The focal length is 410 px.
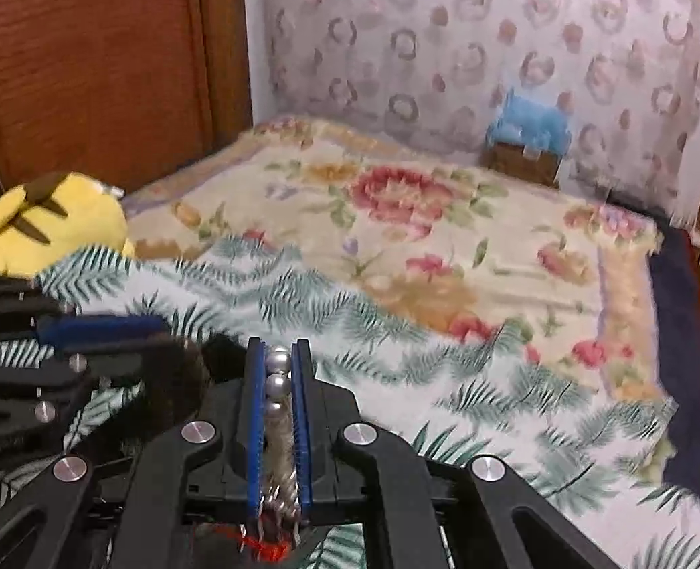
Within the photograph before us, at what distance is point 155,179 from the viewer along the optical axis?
109.8cm

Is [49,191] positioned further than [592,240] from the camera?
No

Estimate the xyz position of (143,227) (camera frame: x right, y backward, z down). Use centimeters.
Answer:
(-43.9, -79.8, -12.0)

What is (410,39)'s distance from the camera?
5.445ft

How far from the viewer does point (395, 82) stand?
5.970 ft

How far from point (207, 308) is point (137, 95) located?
2.942ft

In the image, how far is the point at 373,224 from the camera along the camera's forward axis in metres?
0.971

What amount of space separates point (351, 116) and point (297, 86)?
0.346m

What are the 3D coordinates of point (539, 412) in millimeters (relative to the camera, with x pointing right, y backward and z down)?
(295, -565, 196)

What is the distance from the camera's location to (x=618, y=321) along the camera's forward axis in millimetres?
748

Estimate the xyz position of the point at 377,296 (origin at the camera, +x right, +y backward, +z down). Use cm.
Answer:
(5.0, -76.4, 2.2)

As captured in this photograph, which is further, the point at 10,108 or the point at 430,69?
the point at 430,69

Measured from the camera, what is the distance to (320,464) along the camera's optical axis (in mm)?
78

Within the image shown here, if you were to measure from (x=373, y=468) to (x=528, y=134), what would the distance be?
1.861 meters

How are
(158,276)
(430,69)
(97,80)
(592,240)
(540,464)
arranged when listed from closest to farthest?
(540,464)
(158,276)
(97,80)
(592,240)
(430,69)

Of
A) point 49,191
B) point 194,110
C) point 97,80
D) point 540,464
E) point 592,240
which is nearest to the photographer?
point 540,464

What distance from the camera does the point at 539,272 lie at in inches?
33.96

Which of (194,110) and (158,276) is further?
(194,110)

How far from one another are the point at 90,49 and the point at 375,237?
2.729ft

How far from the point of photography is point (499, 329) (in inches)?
28.34

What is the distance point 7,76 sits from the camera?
553 millimetres

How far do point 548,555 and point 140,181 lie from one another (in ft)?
4.008

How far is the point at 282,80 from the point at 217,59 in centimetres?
96.0
